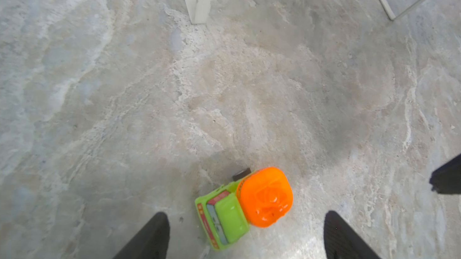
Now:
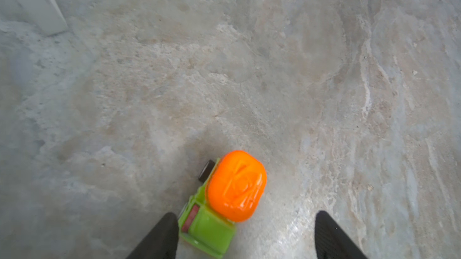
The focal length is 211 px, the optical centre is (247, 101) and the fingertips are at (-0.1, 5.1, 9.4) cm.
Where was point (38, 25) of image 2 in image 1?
[189, 15]
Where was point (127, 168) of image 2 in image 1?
[228, 128]
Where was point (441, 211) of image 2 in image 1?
out of view
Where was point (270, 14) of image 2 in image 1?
[337, 47]
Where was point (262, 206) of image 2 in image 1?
[316, 191]
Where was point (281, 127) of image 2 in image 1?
[336, 135]
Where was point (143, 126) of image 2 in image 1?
[242, 102]
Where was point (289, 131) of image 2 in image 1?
[342, 141]
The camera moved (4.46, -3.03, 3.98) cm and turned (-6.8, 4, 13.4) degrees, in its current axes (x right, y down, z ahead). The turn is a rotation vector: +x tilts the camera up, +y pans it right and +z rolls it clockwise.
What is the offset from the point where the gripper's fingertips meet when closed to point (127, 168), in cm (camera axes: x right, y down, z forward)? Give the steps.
In image 1: (228, 128)
Lens distortion: small
With the camera's turn undone = (228, 128) rotated by (6.8, -4, -13.4) degrees = (217, 109)
Disparity in x = 217 - 127 = 90 px
Pixels from centre = 217 - 247 = -30 px
Depth = (focal length · move right - pixels from centre · move ahead) / disparity = (211 · 4.46 - (-30) · 3.98) / 90 = (941.06 - (-119.4)) / 90 = 1060.46 / 90 = 11.8 cm
Right of the camera ≈ -6.7 cm
Down from the camera ≈ 3.5 cm
Offset = (right, down, depth) - fingertips = (-6.7, 3.5, 11.8) - (-0.1, 5.1, 9.4) = (-6.6, -1.6, 2.4) cm
Between the fingers? no
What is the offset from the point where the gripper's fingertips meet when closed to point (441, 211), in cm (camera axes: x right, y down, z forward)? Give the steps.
In image 1: out of view, so can't triangulate
Estimated depth ≈ 19.1 cm
Right of the camera ≈ 17.7 cm
Down from the camera ≈ 9.3 cm
Offset = (right, down, depth) - fingertips = (17.7, 9.3, 19.1) - (-0.1, 5.1, 9.4) = (17.8, 4.2, 9.7) cm
Between the fingers? no
